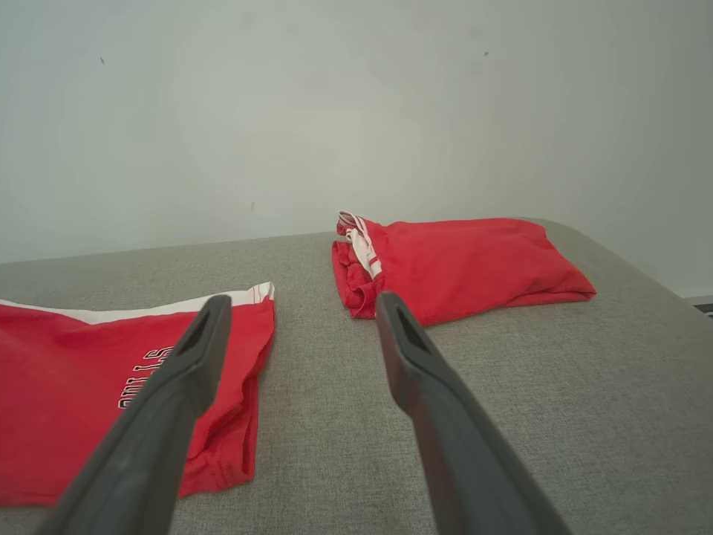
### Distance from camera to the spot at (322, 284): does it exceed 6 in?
yes

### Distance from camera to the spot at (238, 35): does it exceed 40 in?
no

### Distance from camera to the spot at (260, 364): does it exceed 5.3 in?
yes

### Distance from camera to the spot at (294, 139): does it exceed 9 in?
yes

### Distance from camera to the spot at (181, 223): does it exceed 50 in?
no

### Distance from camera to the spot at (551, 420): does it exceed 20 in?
no

